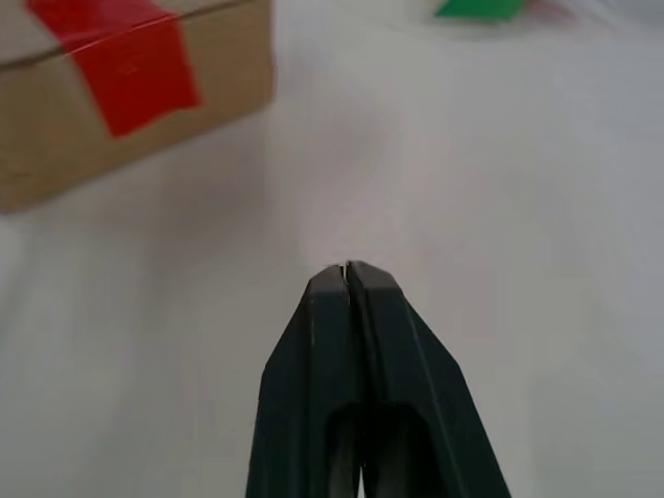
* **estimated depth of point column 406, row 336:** 2.7 in
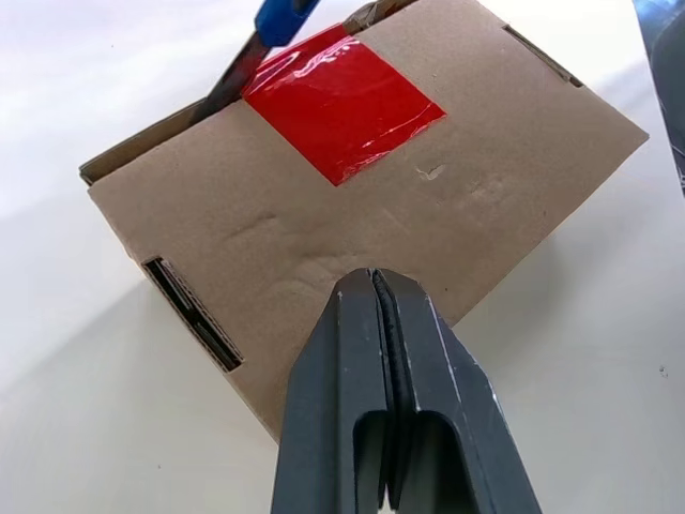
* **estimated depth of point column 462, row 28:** 6.0 in
